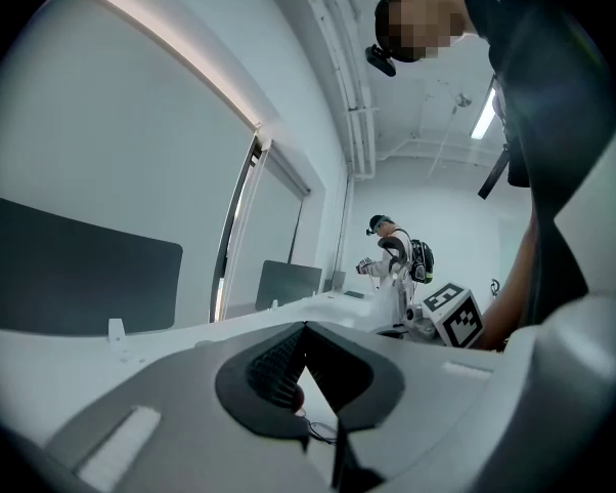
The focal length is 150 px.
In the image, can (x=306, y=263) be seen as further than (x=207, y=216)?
Yes

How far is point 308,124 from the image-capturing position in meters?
0.976

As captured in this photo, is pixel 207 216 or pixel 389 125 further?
pixel 389 125

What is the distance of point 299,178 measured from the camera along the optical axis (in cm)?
128.7

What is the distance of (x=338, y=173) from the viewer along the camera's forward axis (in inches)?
71.29

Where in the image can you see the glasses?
(318, 428)

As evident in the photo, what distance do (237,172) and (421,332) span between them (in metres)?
0.867

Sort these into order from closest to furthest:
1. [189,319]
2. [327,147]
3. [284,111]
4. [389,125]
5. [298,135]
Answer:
[189,319] → [284,111] → [298,135] → [327,147] → [389,125]

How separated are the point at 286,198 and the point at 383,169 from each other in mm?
2008

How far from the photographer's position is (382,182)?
2.271 metres

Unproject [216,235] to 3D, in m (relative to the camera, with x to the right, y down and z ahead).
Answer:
(-0.411, -0.051, 0.637)

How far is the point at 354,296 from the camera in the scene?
158.8 centimetres

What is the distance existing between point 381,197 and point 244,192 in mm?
2101

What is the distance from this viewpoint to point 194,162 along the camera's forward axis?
1.573 feet

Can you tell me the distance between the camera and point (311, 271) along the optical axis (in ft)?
3.575

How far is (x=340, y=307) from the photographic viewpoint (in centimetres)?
100.5

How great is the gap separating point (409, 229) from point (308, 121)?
1.935 m

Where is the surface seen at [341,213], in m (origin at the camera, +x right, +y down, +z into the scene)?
(0.469, -0.464, 2.133)
